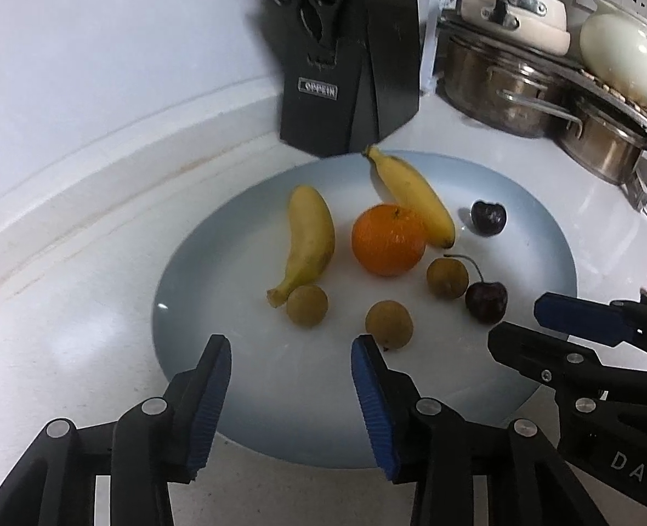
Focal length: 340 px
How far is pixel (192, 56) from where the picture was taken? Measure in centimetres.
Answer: 24.3 centimetres.
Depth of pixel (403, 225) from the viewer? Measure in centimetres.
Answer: 19.8 centimetres.
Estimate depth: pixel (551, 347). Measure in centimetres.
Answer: 10.7 centimetres.
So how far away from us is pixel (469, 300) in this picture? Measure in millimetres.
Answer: 193 millimetres.
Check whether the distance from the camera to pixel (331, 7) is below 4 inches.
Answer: No.
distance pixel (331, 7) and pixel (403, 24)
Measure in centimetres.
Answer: 9.3 centimetres.
